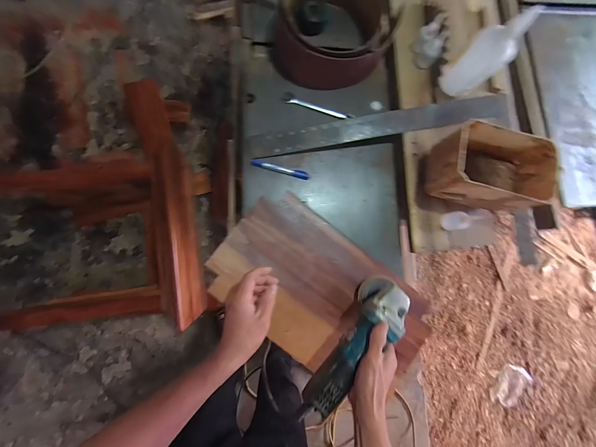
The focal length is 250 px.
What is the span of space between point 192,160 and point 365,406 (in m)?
1.279

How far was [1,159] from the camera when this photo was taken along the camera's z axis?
1.220 m

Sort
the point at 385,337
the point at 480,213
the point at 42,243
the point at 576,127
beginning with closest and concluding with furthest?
the point at 385,337, the point at 480,213, the point at 576,127, the point at 42,243

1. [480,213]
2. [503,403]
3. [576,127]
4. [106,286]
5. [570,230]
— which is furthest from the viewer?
[570,230]

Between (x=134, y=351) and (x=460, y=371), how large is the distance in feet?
5.928

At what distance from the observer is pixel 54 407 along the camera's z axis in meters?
1.127

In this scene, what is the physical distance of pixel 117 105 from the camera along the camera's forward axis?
4.180 ft

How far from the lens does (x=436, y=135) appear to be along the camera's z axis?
0.561 metres

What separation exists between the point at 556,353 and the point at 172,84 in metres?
2.822

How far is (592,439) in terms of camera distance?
160.7 centimetres

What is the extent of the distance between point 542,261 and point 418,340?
1.820m

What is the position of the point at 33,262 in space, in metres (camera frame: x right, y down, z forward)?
(-1.179, 0.172, 1.135)

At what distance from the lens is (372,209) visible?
23.39 inches

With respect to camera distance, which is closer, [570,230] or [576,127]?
[576,127]

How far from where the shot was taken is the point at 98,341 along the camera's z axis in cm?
115.4

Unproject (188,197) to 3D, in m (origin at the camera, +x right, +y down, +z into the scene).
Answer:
(-0.472, -0.113, 1.101)

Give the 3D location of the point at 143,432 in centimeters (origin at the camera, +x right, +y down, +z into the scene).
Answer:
(-18.0, 24.4, 29.6)

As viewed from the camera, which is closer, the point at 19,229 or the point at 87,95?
the point at 19,229

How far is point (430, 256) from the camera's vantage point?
1.634 m

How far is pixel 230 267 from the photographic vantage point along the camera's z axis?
1.735 feet

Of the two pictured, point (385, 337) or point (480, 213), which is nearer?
point (385, 337)

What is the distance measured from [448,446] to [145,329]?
5.936 feet

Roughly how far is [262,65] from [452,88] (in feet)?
1.418
